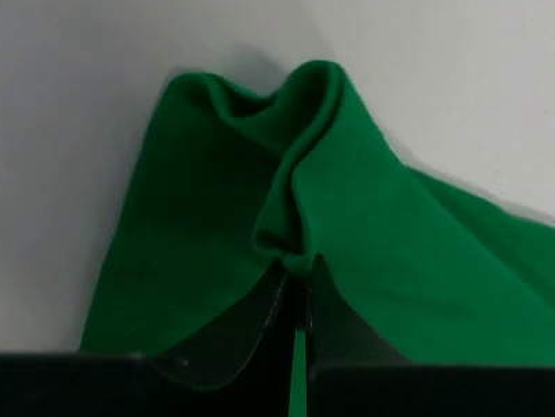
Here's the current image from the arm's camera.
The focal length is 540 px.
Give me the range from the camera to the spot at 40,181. 169mm
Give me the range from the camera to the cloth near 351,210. 213mm
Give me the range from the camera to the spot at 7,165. 163mm
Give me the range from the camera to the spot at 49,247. 177mm
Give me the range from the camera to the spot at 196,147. 185mm
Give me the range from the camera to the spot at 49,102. 162mm
